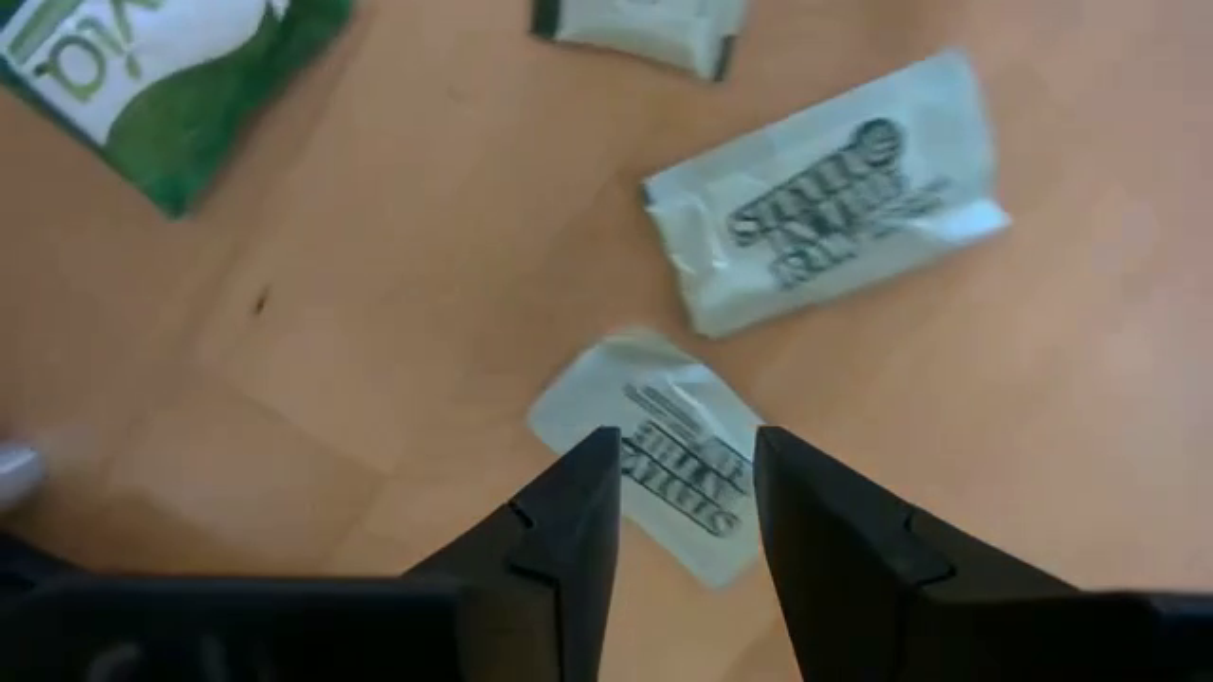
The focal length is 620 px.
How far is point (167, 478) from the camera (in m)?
0.126
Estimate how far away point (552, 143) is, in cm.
11.0
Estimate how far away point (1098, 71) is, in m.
0.111
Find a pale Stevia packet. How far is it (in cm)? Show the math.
Location: (844, 196)
Opposite edges: (675, 266), (990, 134)
Span in pixels = sqrt((990 - 675)^2 + (266 - 134)^2) = 342 px
True span ≈ 6.3 cm
Depth = focal length * true span / span in pixels = 620 * 6.3 / 342 = 11.4 cm
